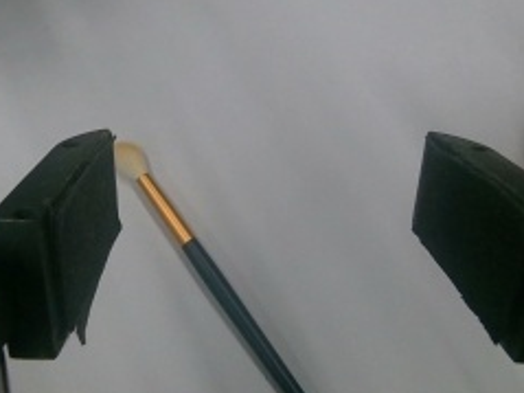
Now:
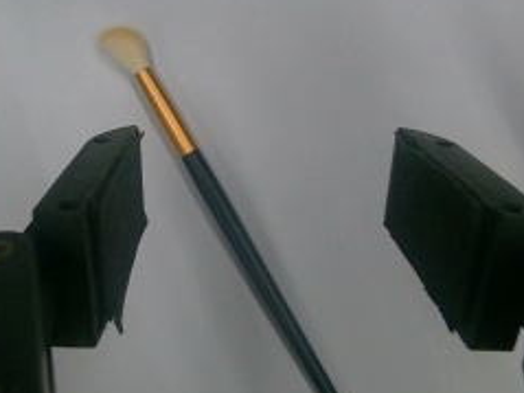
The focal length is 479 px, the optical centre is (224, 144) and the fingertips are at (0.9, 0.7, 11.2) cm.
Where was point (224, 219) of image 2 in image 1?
[225, 299]
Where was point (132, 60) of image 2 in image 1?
[133, 167]
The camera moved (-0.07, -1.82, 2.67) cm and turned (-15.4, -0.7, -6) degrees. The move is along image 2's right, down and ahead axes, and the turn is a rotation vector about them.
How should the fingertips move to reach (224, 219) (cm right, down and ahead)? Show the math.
Match in image 1: (225, 299)
Lens distortion: small
Without the rotation = (225, 299) rotated by (15.4, 0.7, 6) degrees = (222, 165)
Shift in y = 165 - 219 = -54 px
Pixels from centre = 165 - 144 = 21 px
Depth = (focal length * move down - pixels from centre * move ahead) / shift = (479 * (-1.82) - 21 * 2.67) / (-54) = (-871.78 - 56.07) / (-54) = -927.85 / (-54) = 17.2 cm
Right of the camera = (x - centre x) * depth / focal length = (224 - 224) * 17.2 / 479 = 0.0 cm
Down from the camera = (y - centre y) * depth / focal length = (219 - 144) * 17.2 / 479 = 2.7 cm
Offset = (right, down, depth) - fingertips = (0.0, 2.7, 17.2) - (0.9, 0.7, 11.2) = (-0.9, 2.0, 6.0) cm
Between the fingers? no
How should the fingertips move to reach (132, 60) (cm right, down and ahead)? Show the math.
Match in image 1: (133, 167)
Lens distortion: small
Without the rotation = (133, 167) rotated by (15.4, 0.7, 6) degrees = (142, 27)
Shift in y = 27 - 60 = -33 px
Pixels from centre = 27 - 144 = -117 px
Depth = (focal length * move down - pixels from centre * move ahead) / shift = (479 * (-1.82) - (-117) * 2.67) / (-33) = (-871.78 - (-312.39)) / (-33) = -559.39 / (-33) = 17.0 cm
Right of the camera = (x - centre x) * depth / focal length = (132 - 224) * 17.0 / 479 = -3.3 cm
Down from the camera = (y - centre y) * depth / focal length = (60 - 144) * 17.0 / 479 = -3.0 cm
Offset = (right, down, depth) - fingertips = (-3.3, -3.0, 17.0) - (0.9, 0.7, 11.2) = (-4.2, -3.7, 5.8) cm
Between the fingers? no
